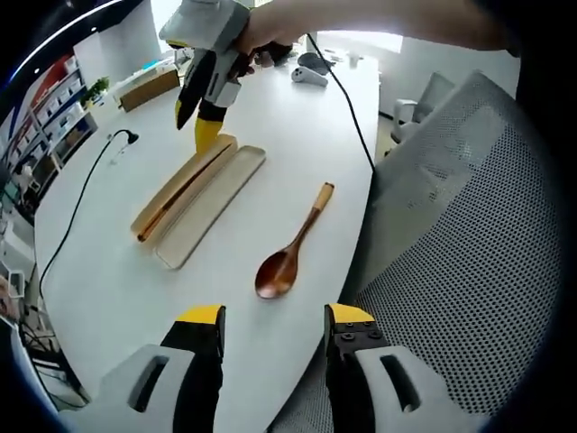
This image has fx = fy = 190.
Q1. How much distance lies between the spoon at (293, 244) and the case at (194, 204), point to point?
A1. around 16.0 centimetres

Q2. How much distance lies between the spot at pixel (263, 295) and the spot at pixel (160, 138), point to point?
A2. around 44.6 centimetres

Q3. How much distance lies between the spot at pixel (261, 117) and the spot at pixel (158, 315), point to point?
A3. around 42.9 centimetres

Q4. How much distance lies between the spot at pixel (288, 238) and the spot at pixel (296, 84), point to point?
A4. around 56.2 centimetres

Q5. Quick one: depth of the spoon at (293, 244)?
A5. around 22.8 centimetres

